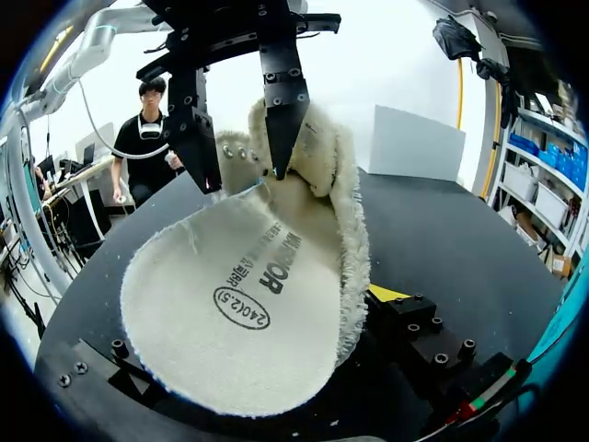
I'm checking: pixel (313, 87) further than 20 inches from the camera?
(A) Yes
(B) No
(A) Yes

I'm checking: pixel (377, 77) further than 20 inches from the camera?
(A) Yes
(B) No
(A) Yes

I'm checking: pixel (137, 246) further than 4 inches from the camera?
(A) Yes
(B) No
(A) Yes

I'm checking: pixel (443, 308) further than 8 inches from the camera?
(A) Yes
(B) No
(B) No

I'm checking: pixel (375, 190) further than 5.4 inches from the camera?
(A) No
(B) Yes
(B) Yes

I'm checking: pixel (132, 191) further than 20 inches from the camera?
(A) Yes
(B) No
(A) Yes

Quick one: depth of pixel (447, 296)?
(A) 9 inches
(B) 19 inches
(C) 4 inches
(C) 4 inches

